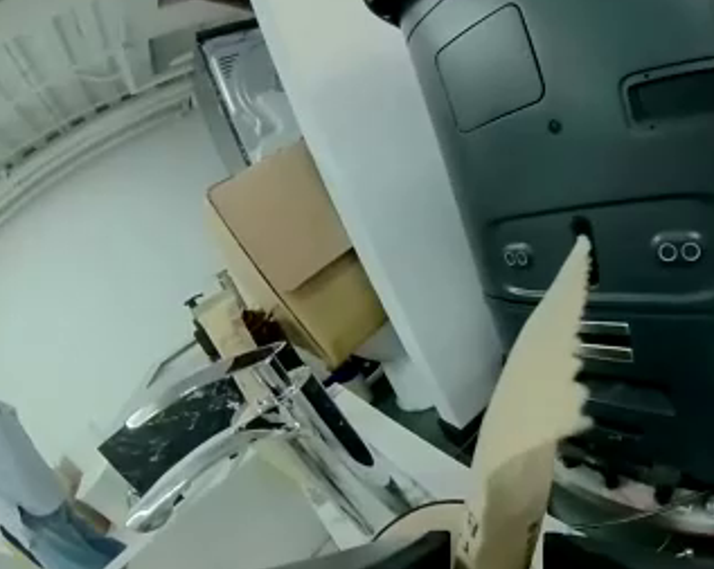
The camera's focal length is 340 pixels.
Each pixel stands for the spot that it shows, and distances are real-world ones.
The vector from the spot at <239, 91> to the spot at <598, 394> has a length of 1682 millimetres.
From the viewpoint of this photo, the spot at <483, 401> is 829 millimetres away.
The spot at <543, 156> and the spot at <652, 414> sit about 402 millimetres from each other.
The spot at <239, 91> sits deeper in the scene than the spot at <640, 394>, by 1109 millimetres.
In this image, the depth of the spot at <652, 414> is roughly 337 millimetres.
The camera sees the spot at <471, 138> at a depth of 458 millimetres.
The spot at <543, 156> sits 366 millimetres from the camera.
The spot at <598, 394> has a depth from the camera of 430 millimetres.
